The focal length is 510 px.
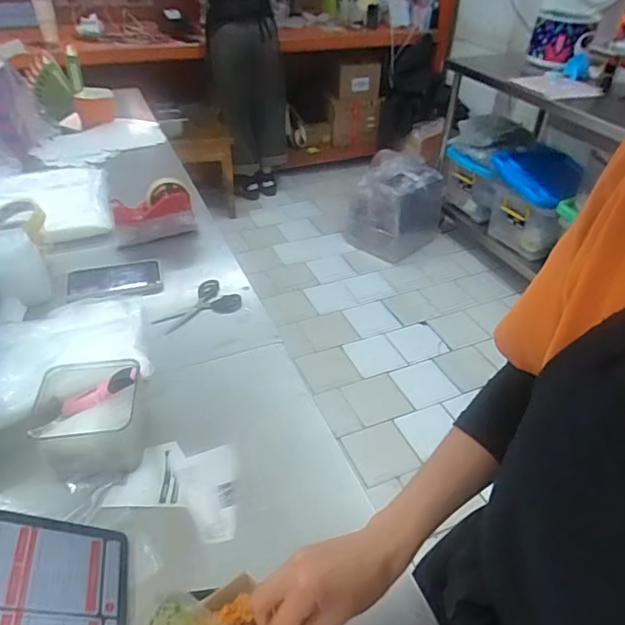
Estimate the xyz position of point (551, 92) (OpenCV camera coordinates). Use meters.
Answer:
(1.025, -0.942, 2.180)

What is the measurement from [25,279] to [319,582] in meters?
0.747

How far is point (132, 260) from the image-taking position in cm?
101.6

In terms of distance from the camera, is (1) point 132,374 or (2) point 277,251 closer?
(1) point 132,374

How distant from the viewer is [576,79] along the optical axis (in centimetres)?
215.2

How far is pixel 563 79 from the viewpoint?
2171 millimetres

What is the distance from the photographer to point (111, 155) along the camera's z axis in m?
1.468

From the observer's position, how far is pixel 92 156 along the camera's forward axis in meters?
1.435

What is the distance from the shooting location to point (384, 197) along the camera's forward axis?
8.028 ft

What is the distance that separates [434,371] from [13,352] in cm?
153.8

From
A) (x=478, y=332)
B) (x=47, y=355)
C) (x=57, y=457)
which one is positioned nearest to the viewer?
(x=57, y=457)

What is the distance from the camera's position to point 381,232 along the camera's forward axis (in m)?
2.522

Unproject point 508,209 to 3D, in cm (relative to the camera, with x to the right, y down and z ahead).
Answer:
(87.4, -45.7, 226.5)

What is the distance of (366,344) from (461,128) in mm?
1226

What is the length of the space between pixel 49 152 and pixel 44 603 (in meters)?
1.326

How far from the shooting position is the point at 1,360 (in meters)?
0.744

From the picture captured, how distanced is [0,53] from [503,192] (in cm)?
193.6

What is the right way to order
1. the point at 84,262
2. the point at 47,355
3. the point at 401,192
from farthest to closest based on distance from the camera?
the point at 401,192
the point at 84,262
the point at 47,355

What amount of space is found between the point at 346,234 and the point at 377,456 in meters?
1.387

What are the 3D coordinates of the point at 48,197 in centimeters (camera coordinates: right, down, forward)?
(-65.1, -28.3, 125.3)

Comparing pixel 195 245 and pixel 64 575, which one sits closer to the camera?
pixel 64 575

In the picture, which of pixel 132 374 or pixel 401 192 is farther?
pixel 401 192

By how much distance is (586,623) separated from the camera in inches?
12.92
